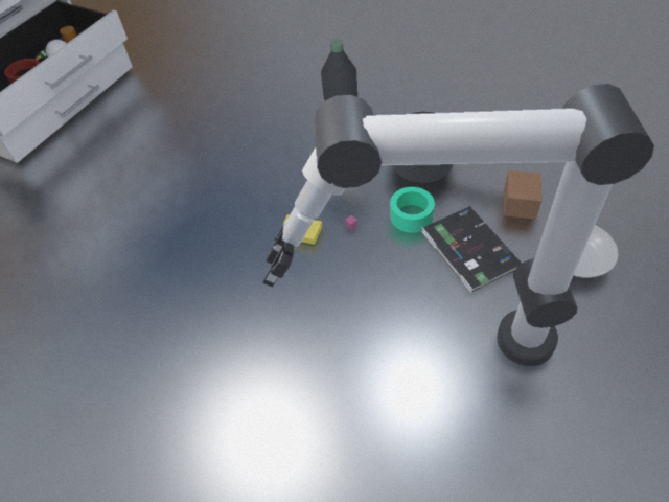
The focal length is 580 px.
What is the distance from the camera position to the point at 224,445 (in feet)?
3.589

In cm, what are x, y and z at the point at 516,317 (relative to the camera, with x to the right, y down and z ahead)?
(35.5, 12.9, 110.7)

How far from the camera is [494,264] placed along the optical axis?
1.288 metres

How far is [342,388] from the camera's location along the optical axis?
114.5 centimetres

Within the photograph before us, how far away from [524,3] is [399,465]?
1653mm

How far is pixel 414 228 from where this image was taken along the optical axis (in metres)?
1.367

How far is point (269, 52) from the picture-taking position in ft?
6.197

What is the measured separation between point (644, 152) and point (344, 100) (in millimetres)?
400

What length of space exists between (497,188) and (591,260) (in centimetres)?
29.7

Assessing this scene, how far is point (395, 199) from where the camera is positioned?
4.544 ft

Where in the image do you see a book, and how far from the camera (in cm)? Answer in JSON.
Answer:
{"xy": [470, 248], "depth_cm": 132.0}

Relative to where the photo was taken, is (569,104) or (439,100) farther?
(439,100)

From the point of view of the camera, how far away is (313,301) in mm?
1278

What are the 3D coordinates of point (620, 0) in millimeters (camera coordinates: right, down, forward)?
(990, -867, 1952)

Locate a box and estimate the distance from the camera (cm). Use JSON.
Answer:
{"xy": [522, 195], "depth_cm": 134.1}

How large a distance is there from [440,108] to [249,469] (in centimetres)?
111.0

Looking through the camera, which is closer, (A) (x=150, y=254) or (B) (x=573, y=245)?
(B) (x=573, y=245)

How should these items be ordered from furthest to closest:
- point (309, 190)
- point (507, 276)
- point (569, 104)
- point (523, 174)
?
point (523, 174) → point (507, 276) → point (309, 190) → point (569, 104)

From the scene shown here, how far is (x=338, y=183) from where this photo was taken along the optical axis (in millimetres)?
822
